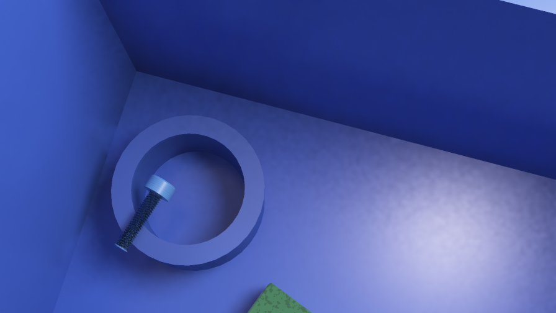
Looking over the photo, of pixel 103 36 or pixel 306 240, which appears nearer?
pixel 103 36

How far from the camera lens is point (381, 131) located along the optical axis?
0.473m

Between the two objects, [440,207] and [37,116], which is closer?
[37,116]

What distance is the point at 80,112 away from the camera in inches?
15.61

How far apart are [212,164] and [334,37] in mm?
167

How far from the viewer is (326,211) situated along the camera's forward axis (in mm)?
465

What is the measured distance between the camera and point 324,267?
45.5 cm

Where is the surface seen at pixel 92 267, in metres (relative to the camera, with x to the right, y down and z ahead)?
(-0.134, 0.080, 0.451)

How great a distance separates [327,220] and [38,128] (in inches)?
8.52

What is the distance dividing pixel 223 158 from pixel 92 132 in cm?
9.7

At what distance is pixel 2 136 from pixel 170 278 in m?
0.184

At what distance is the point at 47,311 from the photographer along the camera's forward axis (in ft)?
1.415

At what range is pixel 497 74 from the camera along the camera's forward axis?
33.6 cm

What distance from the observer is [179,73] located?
1.538 feet

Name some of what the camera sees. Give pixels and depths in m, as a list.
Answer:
- bolt (143, 212): 0.405 m

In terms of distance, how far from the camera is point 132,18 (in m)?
0.394

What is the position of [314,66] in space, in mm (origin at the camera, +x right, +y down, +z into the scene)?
(23, -56, 390)

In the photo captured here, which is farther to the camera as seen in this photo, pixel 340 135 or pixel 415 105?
pixel 340 135
